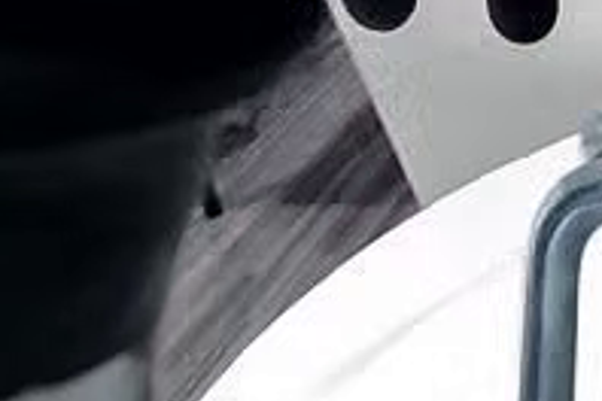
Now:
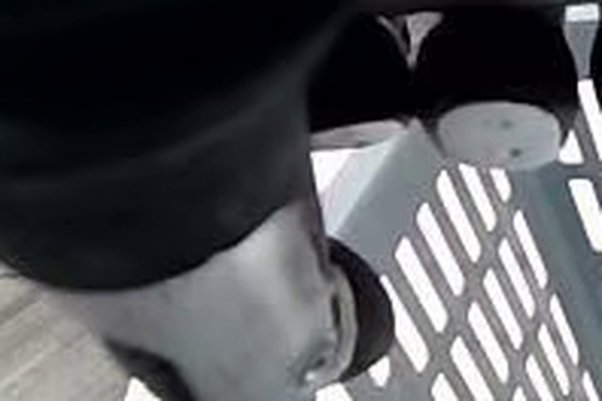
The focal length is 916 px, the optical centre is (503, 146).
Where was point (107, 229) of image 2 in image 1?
on the gripper
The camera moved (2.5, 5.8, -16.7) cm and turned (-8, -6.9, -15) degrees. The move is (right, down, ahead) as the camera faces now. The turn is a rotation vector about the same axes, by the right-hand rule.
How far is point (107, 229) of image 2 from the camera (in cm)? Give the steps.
Match in image 1: it moves with the camera, so can't triangulate
Estimated depth ≈ 6.6 cm
